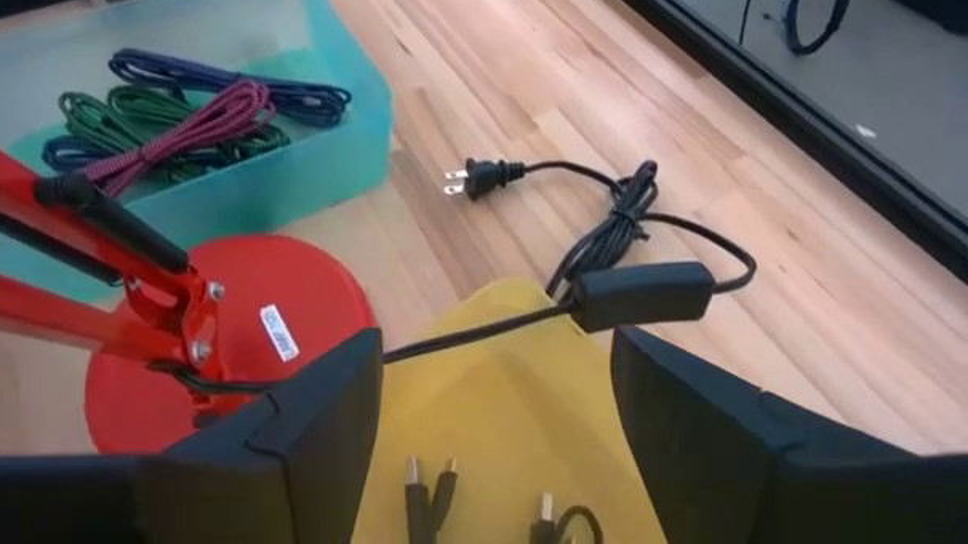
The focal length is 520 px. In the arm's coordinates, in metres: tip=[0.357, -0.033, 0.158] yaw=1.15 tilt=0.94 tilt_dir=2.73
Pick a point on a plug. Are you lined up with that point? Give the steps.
Plug: pixel (485, 175)
Spot straight below the gripper: (480, 485)
Gap right in the image ≈ 0.008 m
Gap up in the image ≈ 0.181 m
Image right, in the arm's axes = (cos(yaw), sin(yaw)) = (cos(1.15), sin(1.15)) = (0.408, 0.913)
Image up, in the arm's axes = (-sin(yaw), cos(yaw)) = (-0.913, 0.408)
Move = gap right × image right + gap up × image up = 0.008 × (0.408, 0.913) + 0.181 × (-0.913, 0.408) = (-0.162, 0.081) m
Target = tip + move = (0.357, -0.033) + (-0.162, 0.081) = (0.195, 0.048) m
Length of the move = √((-0.162)² + 0.081²) = 0.181 m
Lined up (within 0.02 m)? 0.181 ≥ 0.02, so no
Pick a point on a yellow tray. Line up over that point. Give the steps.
Yellow tray: pixel (500, 402)
Spot straight below the gripper: (480, 485)
Gap right in the image ≈ 0.011 m
Gap up in the image ≈ 0.040 m
Image right, in the arm's axes = (cos(yaw), sin(yaw)) = (cos(1.15), sin(1.15)) = (0.408, 0.913)
Image up, in the arm's axes = (-sin(yaw), cos(yaw)) = (-0.913, 0.408)
Move = gap right × image right + gap up × image up = 0.011 × (0.408, 0.913) + 0.040 × (-0.913, 0.408) = (-0.032, 0.026) m
Target = tip + move = (0.357, -0.033) + (-0.032, 0.026) = (0.325, -0.007) m
Length of the move = √((-0.032)² + 0.026²) = 0.041 m
Lined up before moving (within 0.02 m)? 0.041 ≥ 0.02, so no
